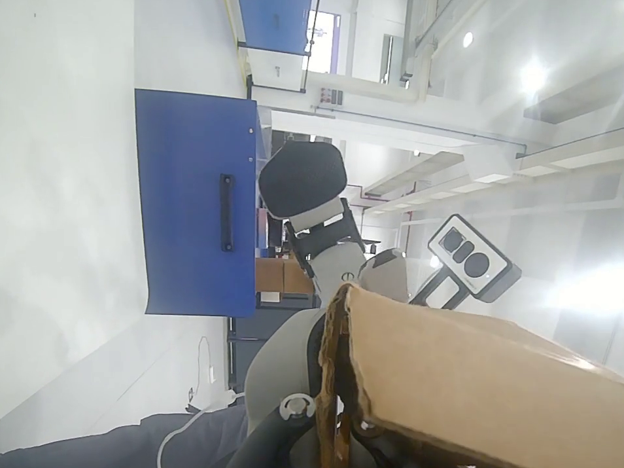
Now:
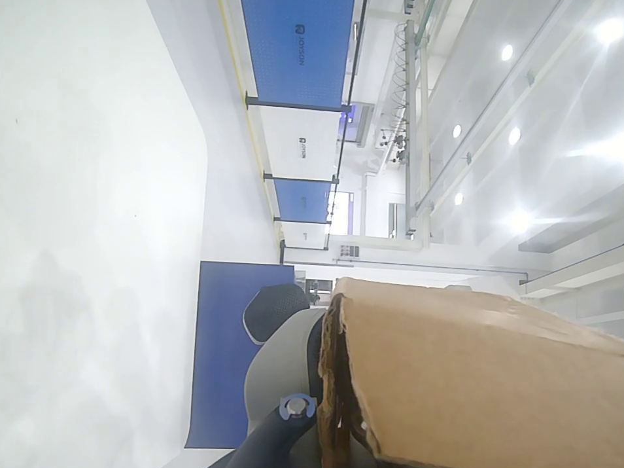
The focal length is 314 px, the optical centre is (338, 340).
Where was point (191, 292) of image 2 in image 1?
[127, 129]
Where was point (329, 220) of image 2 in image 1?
[308, 51]
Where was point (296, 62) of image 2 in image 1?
out of view
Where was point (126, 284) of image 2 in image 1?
[34, 111]
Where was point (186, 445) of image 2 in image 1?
[147, 311]
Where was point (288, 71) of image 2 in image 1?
out of view
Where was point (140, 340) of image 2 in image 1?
[65, 187]
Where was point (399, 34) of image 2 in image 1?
out of view
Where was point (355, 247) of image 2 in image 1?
[338, 92]
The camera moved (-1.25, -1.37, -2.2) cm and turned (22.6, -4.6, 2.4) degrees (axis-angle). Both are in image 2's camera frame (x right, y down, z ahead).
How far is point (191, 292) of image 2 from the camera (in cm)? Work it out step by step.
Match in image 1: (127, 129)
Lens distortion: too large to triangulate
Estimated depth ≈ 56.1 cm
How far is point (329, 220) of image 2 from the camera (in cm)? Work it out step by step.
Match in image 1: (308, 51)
Lens distortion: too large to triangulate
Estimated depth ≈ 527.9 cm
